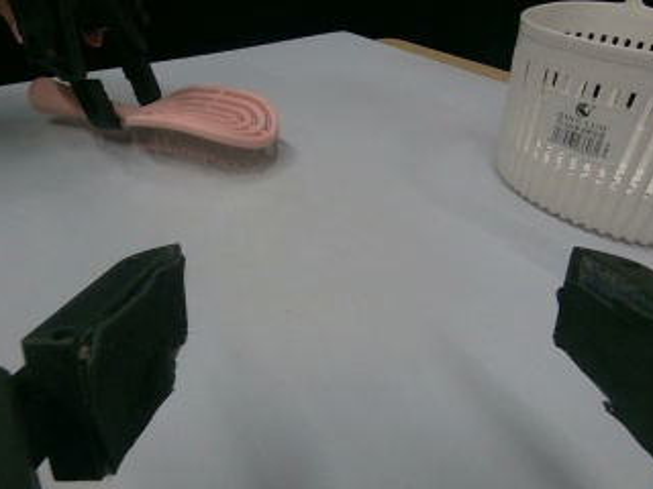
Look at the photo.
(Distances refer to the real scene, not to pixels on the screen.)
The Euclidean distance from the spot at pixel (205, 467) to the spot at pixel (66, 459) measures 10.1cm.
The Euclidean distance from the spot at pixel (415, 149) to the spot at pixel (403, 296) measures 16.7cm.
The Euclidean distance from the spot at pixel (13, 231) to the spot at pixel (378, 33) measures 143.4cm.
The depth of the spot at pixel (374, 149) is 35.1cm.
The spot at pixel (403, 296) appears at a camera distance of 22.2cm.
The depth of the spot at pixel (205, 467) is 15.5cm.
